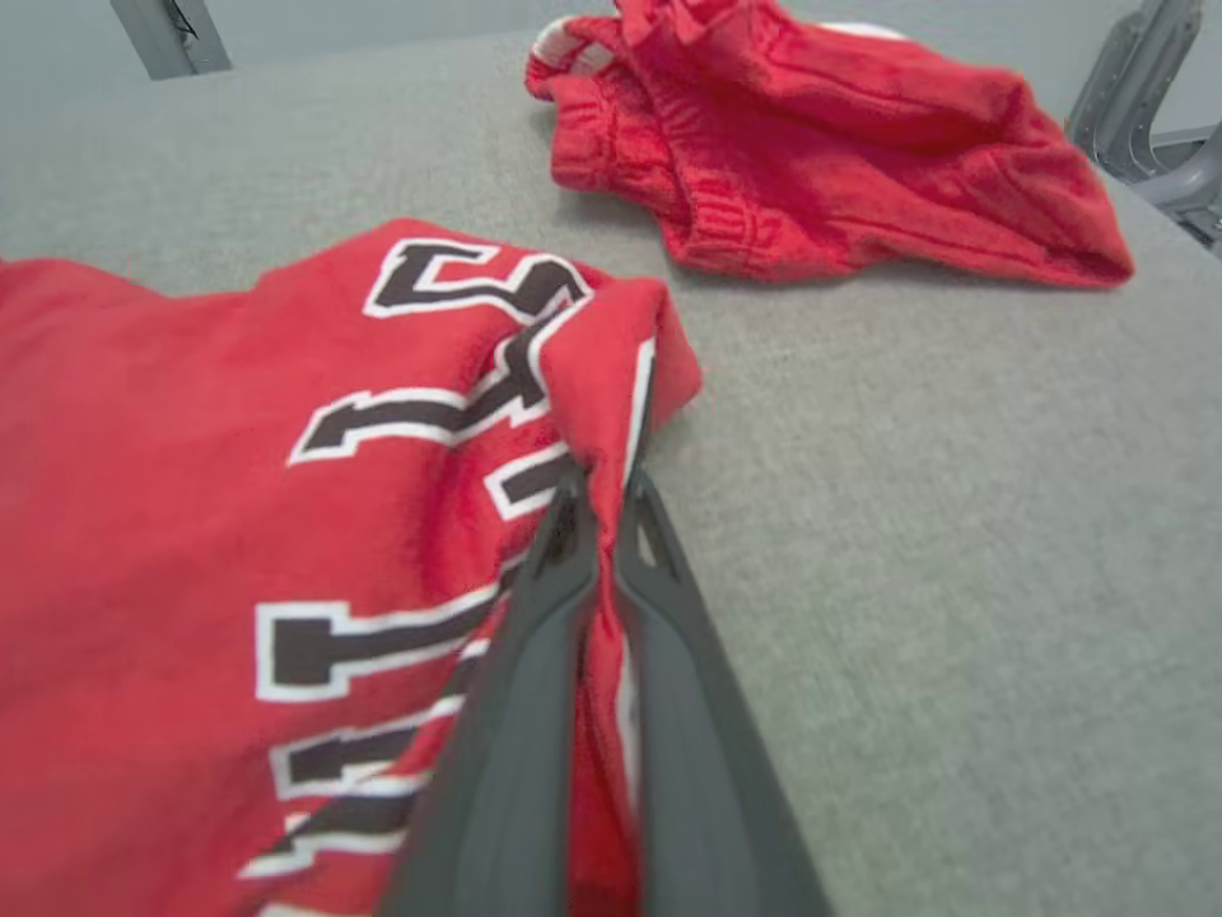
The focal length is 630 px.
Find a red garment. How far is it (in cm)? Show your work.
Location: (822, 150)
Opposite edges: (555, 137), (1071, 145)
Size in the image = √((1071 − 555)² + (145 − 137)²) = 516 px
True size ≈ 14.0 cm
Depth = focal length × true size / size in the image = 630 × 14.0 / 516 = 17.1 cm
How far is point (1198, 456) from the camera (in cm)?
15.0
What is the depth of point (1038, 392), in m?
0.160
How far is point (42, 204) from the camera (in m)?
0.214
